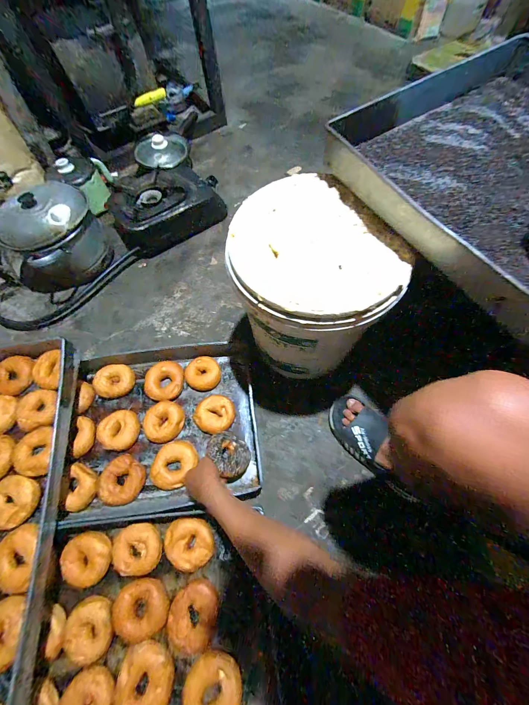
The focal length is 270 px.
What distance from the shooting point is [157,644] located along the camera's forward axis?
1.640 feet

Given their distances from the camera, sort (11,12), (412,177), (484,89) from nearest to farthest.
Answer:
(412,177), (484,89), (11,12)

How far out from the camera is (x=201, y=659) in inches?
19.54

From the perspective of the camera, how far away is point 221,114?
4.182ft

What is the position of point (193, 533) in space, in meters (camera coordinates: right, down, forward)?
(-0.148, 0.381, 0.558)

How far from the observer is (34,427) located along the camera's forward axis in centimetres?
59.2

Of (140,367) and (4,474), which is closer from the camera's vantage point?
(4,474)

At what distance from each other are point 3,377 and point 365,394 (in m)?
0.890

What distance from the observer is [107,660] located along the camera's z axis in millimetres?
504

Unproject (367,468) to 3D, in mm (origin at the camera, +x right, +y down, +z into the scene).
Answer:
(238, 268, 613)

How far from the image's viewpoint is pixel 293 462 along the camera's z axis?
2.131 ft

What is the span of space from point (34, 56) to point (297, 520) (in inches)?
65.56

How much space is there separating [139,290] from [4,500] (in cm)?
58.6

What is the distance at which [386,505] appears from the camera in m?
0.572

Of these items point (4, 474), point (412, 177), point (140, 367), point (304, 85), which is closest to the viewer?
point (412, 177)

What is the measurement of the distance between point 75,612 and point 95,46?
1.643 m

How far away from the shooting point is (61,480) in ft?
1.934

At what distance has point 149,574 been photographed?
55.0 cm

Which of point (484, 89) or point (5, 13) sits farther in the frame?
point (5, 13)

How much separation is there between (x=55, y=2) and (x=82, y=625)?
169.1 cm

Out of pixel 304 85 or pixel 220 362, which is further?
pixel 304 85

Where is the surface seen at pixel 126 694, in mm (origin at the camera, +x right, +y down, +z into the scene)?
(-241, 599, 465)

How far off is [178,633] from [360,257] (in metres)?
0.776
